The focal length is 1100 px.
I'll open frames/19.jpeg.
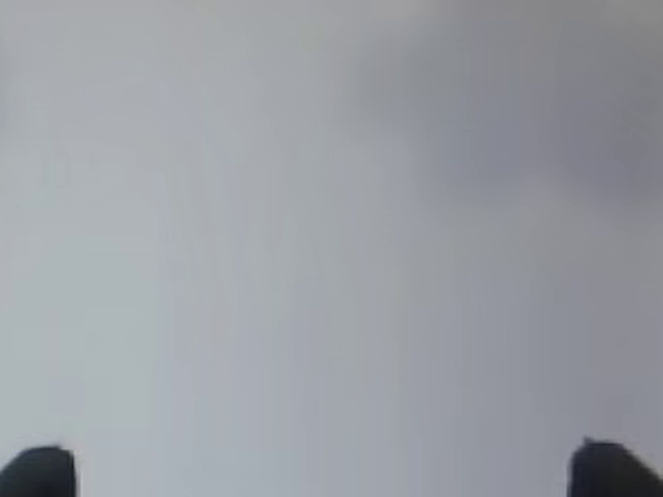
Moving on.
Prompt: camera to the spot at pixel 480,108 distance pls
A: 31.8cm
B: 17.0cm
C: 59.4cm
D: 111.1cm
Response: A

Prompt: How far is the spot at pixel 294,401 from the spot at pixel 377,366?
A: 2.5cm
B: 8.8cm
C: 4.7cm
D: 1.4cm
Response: A

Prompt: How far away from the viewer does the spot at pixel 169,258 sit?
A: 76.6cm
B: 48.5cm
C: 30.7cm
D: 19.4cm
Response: C

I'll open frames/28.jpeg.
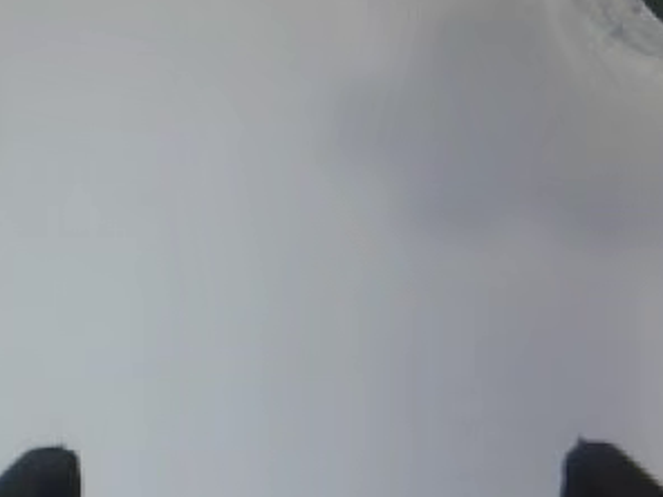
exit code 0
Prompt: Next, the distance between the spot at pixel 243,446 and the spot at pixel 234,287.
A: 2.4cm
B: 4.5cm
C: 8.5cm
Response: B

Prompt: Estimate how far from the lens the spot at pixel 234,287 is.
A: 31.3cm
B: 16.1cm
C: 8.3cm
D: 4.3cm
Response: A

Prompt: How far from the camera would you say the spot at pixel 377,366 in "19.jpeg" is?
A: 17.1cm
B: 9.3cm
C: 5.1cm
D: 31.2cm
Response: D

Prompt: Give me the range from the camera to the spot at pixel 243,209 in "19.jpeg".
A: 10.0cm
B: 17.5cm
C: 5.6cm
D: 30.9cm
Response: D

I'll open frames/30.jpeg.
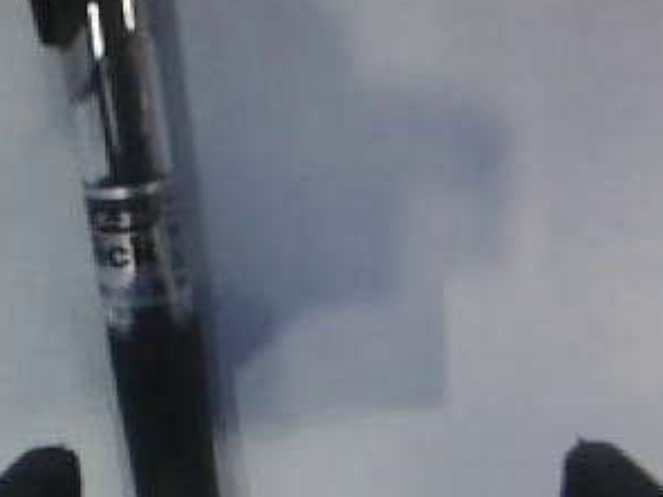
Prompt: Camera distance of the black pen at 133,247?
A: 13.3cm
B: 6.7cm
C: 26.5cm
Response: A

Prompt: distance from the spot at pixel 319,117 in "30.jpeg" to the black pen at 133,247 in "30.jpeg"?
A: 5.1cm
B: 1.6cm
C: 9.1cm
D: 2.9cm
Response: D

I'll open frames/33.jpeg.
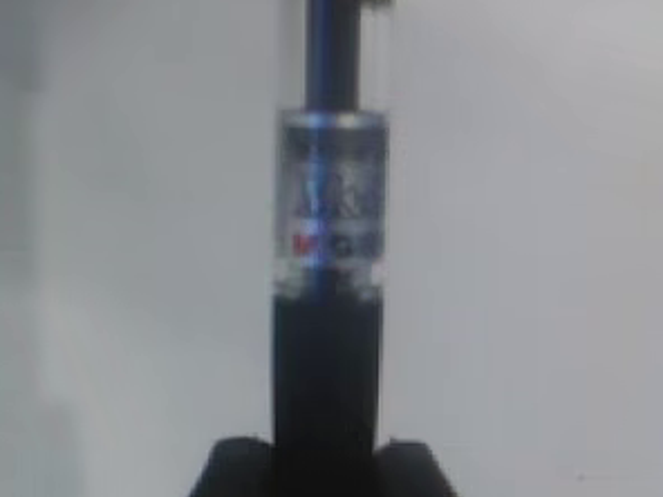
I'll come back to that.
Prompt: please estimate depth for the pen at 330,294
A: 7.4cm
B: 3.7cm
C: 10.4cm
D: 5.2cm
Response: C

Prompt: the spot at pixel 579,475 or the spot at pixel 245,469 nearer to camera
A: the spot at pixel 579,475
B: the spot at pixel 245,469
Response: B

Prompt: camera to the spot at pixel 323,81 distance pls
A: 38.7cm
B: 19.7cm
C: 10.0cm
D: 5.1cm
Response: C

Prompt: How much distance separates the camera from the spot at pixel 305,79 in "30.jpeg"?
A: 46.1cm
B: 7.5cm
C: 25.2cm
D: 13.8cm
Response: D

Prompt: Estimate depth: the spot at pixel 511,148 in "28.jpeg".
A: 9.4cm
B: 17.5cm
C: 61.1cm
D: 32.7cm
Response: D

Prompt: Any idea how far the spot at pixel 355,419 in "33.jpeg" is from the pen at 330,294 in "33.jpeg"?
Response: 1.3cm.

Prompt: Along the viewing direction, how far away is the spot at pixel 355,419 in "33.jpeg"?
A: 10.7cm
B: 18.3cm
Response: A

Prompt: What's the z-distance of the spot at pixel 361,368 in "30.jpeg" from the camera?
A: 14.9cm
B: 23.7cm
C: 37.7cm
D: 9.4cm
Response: A

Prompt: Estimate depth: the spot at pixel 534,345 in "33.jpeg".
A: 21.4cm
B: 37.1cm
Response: A

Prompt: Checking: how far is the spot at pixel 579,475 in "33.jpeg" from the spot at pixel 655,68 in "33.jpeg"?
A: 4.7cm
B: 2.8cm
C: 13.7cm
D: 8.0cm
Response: D

